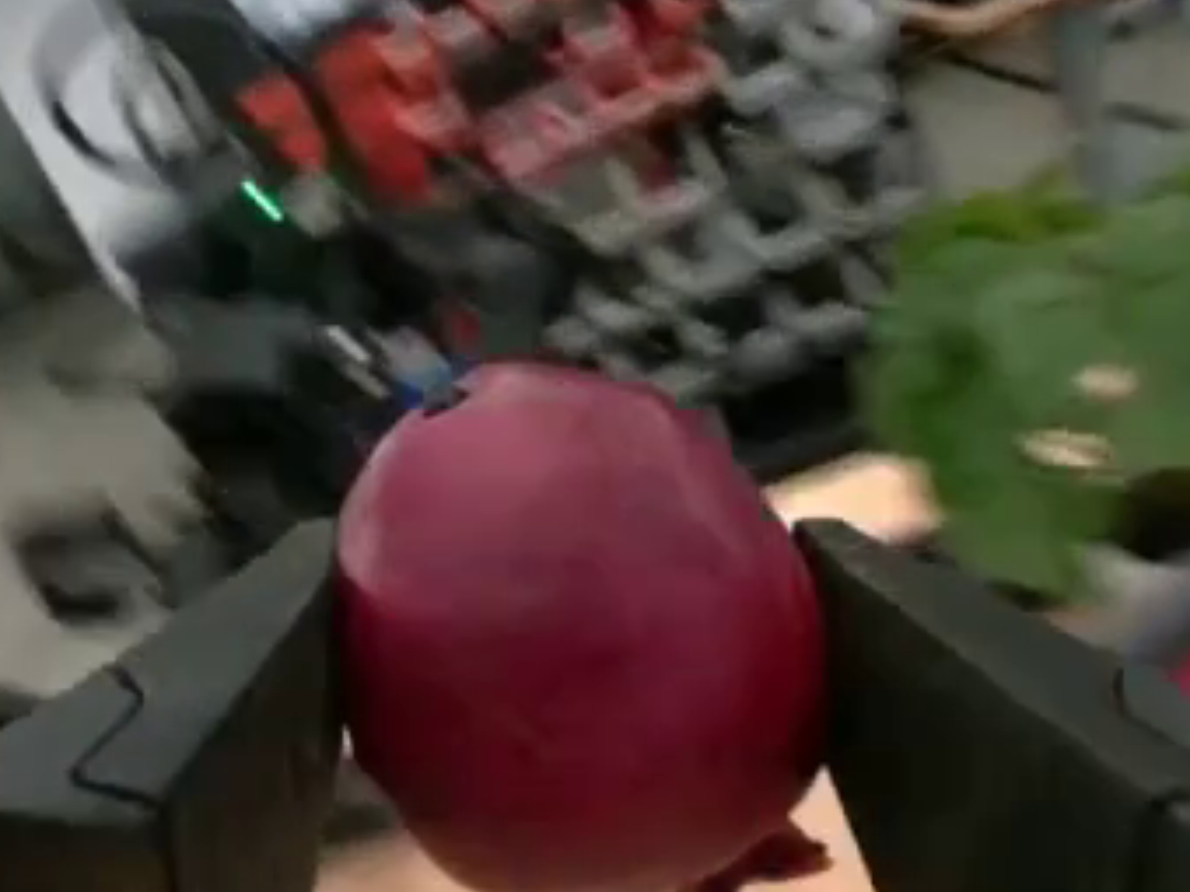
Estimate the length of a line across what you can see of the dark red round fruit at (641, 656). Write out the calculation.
Real span ≈ 4.0 cm
Edges: (342, 665), (824, 651)
Span in the image = √((824 − 342)² + (665 − 651)²) = 482 px
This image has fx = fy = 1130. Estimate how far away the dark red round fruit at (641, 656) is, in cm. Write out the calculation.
Depth = focal length × real span / span in the image = 1130 × 4.0 / 482 = 9.4 cm
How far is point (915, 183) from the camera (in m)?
2.063
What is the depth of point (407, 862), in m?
0.572
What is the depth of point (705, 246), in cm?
213.3
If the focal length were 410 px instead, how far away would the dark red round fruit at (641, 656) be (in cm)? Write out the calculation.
Depth = focal length × real span / span in the image = 410 × 4.0 / 482 = 3.4 cm
